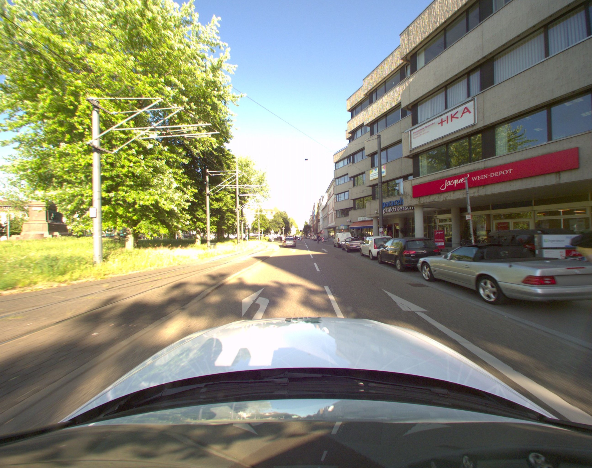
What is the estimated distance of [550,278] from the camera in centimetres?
426

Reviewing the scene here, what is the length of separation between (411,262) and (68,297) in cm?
1096

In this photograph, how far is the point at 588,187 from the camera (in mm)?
11395

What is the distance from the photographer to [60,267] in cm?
747

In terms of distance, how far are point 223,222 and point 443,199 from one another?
24.8 m

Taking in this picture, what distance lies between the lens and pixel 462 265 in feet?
19.4

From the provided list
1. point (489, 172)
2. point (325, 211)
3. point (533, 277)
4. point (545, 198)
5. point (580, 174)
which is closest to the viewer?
point (533, 277)

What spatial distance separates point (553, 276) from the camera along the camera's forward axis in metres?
4.23

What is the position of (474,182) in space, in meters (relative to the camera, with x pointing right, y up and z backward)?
(10.28, 2.95, -13.06)

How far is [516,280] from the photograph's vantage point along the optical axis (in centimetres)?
450

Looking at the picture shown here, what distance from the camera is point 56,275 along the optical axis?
7.40 m

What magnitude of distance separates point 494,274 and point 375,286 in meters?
2.81

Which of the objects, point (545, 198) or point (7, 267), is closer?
point (7, 267)

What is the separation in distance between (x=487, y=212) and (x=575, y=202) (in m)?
4.55

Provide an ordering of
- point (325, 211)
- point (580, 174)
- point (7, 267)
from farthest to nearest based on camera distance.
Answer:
point (325, 211) > point (580, 174) > point (7, 267)

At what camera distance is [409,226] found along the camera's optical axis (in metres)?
30.2

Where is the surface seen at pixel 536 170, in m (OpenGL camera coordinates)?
(11.45, 2.95, -10.71)

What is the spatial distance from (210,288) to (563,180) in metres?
15.4

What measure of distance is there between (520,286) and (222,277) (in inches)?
315

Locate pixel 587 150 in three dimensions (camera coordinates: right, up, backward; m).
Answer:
(12.23, 3.46, -9.42)

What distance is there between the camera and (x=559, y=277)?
4212mm

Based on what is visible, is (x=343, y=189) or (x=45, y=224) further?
(x=343, y=189)

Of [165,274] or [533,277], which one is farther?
[165,274]
